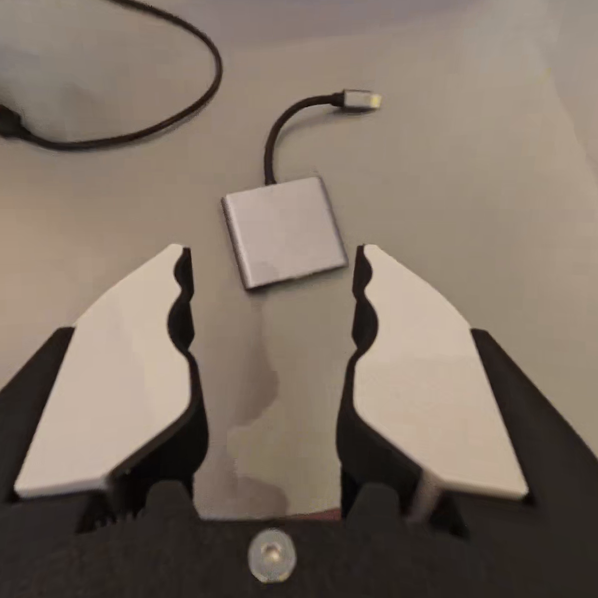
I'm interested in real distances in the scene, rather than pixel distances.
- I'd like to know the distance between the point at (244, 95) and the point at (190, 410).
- 8 in
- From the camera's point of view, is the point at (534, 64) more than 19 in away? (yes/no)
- no
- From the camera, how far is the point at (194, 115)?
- 9 in
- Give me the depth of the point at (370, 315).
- 4 in
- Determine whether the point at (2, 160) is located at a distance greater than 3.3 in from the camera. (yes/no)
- yes
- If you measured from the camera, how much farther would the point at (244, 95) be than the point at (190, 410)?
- 6 in
